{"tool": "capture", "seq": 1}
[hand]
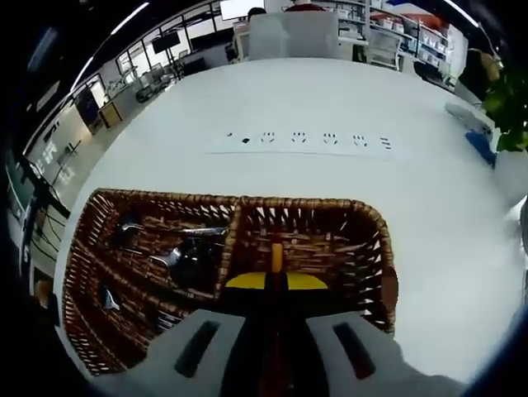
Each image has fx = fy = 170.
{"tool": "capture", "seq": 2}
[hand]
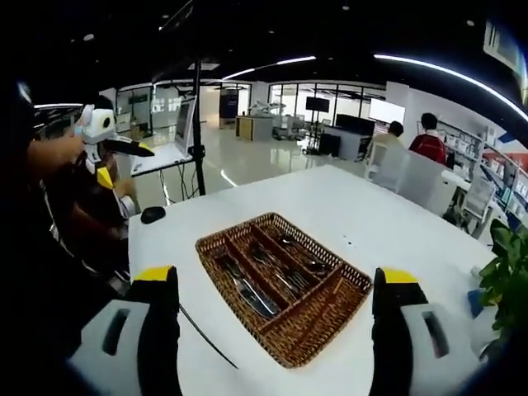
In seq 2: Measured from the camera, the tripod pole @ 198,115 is 28.1 inches away.
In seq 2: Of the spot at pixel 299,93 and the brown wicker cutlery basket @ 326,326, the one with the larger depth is the spot at pixel 299,93.
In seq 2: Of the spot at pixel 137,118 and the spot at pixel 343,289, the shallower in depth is the spot at pixel 343,289.
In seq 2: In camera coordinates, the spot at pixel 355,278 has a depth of 13.4 inches.
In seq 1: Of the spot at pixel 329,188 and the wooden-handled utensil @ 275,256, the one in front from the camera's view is the wooden-handled utensil @ 275,256.
